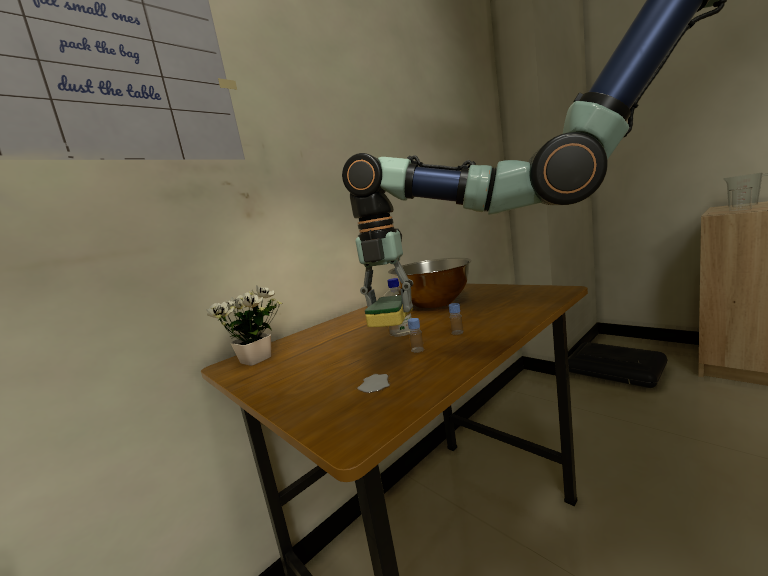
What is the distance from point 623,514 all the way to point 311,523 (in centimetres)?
98.6

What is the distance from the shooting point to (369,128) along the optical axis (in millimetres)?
1207

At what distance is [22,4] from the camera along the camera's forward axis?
63.3 centimetres

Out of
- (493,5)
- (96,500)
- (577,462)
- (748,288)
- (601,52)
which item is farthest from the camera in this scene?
(601,52)

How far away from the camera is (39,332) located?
66.3cm

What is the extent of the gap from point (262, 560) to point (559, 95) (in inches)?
94.10

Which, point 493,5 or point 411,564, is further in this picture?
point 493,5

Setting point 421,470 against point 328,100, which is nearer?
point 328,100

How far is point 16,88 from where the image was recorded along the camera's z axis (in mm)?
632

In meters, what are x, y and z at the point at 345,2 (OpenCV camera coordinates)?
(-0.127, -0.942, 1.121)

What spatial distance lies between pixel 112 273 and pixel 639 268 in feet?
8.55

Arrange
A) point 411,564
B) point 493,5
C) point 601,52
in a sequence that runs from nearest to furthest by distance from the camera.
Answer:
point 411,564
point 493,5
point 601,52

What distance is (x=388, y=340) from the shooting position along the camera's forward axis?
0.83 m

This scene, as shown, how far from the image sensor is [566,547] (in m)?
0.99

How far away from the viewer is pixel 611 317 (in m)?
2.32

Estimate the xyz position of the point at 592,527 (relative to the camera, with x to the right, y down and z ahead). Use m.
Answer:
(0.638, 0.733, 1.040)

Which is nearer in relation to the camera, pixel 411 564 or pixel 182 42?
pixel 182 42

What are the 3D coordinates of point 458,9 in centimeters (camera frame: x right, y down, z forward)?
(33.7, -125.8, 153.5)

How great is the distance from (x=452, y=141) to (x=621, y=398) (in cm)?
146.0

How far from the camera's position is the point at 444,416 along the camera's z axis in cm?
145.2

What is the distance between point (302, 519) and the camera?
1.07m

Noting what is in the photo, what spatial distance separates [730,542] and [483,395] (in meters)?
0.95

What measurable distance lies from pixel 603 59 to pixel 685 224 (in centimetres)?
107.7
